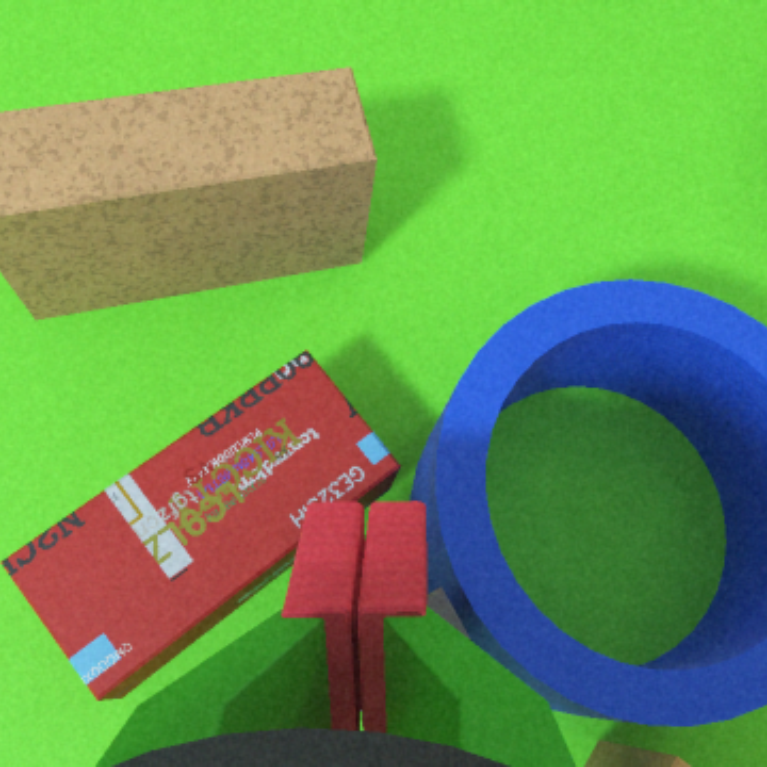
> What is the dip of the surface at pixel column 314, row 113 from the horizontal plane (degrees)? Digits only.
0
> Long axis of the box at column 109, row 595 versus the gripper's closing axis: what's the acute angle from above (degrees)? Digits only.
39
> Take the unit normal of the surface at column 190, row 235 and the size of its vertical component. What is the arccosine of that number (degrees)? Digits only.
90
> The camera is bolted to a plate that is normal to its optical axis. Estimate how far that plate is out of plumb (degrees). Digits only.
71
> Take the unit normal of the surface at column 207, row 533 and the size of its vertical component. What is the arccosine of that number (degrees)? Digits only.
0
